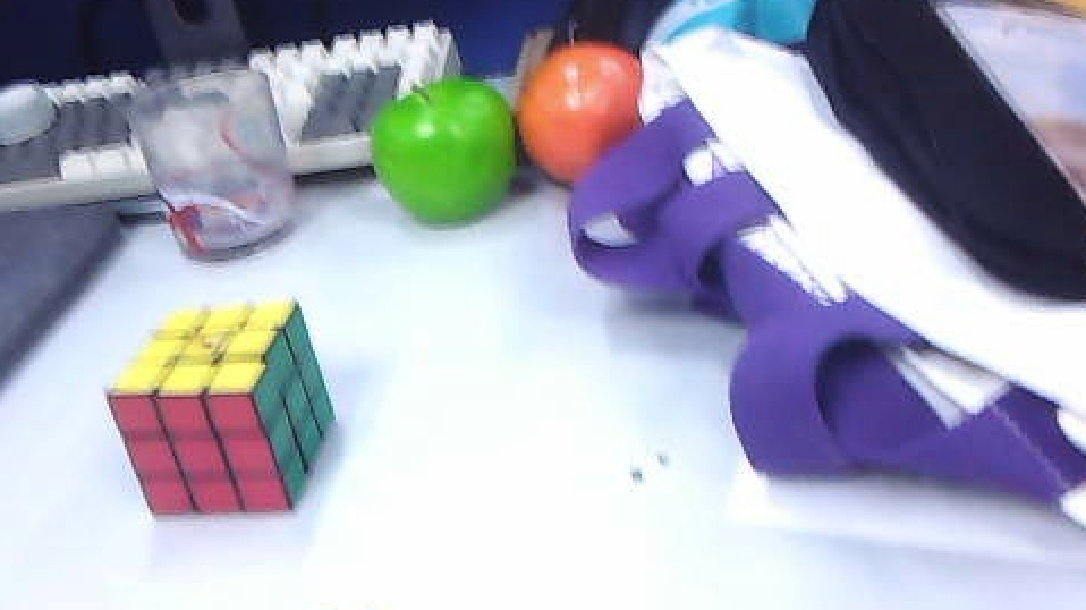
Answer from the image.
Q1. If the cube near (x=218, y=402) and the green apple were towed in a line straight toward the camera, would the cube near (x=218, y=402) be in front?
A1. Yes

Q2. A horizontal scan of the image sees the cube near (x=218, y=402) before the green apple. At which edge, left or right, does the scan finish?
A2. Right

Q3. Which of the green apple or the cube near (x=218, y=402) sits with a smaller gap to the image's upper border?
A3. The green apple

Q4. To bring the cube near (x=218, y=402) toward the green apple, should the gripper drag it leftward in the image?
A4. No

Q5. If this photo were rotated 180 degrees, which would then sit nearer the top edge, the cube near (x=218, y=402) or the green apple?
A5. The cube

